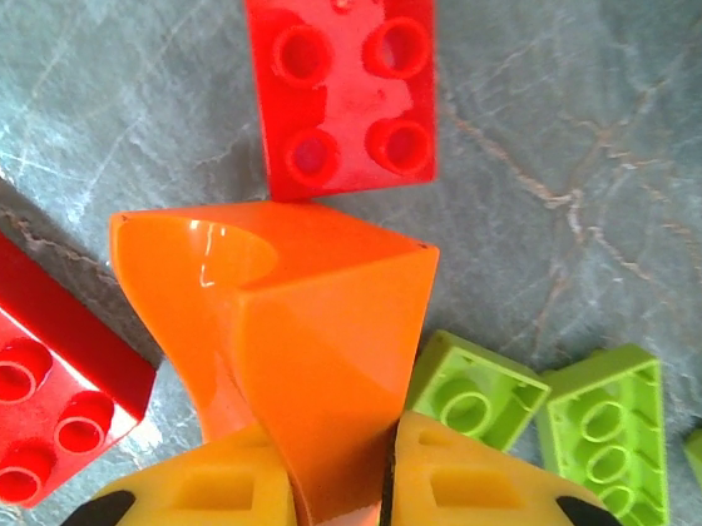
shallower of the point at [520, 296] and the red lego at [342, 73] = red lego at [342, 73]
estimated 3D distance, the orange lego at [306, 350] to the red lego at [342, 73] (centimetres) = 4.7
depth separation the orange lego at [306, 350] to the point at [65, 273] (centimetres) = 3.7
